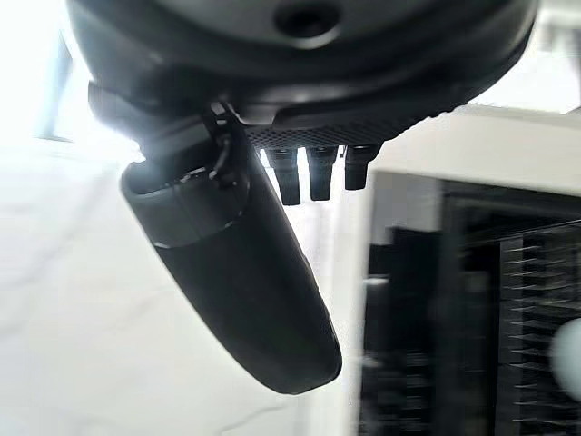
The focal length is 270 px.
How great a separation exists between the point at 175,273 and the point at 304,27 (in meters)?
0.053

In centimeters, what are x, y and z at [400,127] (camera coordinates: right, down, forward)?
(2.6, -2.3, 6.4)

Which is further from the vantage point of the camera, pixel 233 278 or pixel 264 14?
pixel 233 278

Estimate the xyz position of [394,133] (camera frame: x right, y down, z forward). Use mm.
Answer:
(27, -24, 70)

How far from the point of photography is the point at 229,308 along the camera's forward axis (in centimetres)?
6.6

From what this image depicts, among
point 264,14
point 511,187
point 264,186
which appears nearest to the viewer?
point 264,14

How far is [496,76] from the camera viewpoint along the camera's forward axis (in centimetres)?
4.9

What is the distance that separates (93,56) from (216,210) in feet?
0.099

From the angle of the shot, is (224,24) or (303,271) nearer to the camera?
(224,24)

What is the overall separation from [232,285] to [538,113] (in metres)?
0.421

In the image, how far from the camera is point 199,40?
1.60 inches

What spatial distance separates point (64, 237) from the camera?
51.8cm

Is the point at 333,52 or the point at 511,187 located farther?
the point at 511,187

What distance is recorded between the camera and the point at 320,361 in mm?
82

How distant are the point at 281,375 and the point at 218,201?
0.056 metres

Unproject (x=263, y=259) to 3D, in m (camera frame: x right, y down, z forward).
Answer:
(-0.006, 0.007, 0.063)

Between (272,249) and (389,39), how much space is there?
0.044m

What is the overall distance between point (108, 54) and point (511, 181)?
386mm

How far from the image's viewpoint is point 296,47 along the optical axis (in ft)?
0.142

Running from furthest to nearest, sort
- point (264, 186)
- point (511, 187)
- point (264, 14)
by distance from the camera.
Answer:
1. point (511, 187)
2. point (264, 186)
3. point (264, 14)

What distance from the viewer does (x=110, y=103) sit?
47mm

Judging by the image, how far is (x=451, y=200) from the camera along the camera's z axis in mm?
311

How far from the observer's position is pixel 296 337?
7.5cm
